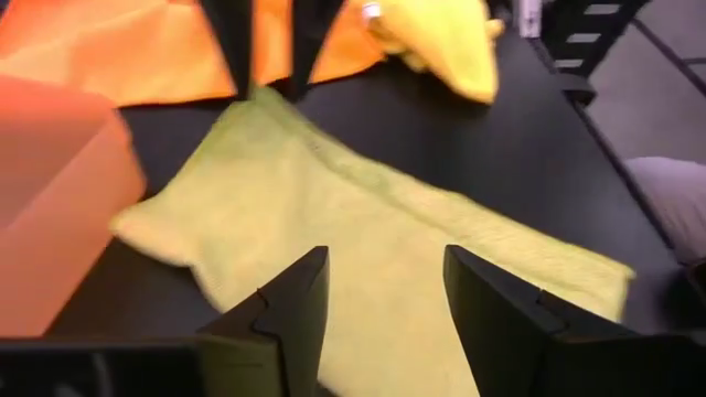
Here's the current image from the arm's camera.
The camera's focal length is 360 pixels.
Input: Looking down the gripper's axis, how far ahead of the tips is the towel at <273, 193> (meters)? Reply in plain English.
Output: Along the tool axis, the towel at <273, 193> sits beyond the tool tip by 0.143m.
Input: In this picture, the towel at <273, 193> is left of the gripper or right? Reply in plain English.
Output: With the gripper as reference, the towel at <273, 193> sits to the left.
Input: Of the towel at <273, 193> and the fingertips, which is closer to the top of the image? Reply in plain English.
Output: The towel at <273, 193> is nearer the top of the image than the fingertips.
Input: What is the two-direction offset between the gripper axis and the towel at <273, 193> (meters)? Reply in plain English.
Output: The alignment correction needed for the towel at <273, 193> in the gripper's own frame is 0.069m left and 0.025m down.
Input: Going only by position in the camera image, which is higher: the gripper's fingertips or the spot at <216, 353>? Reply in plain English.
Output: The gripper's fingertips are higher in the camera image.
